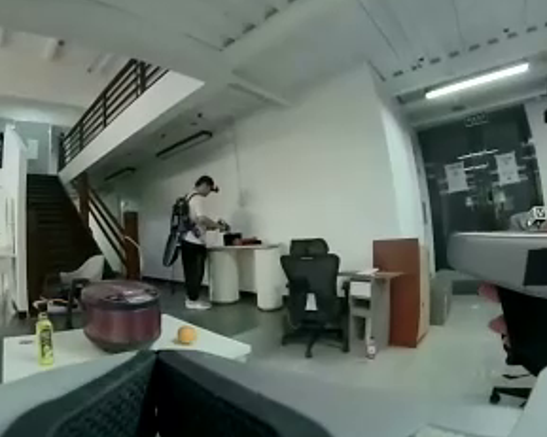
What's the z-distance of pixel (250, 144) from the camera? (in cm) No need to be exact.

386 cm

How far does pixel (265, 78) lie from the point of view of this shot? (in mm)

3077 mm

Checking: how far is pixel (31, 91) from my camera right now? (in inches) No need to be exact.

161 in

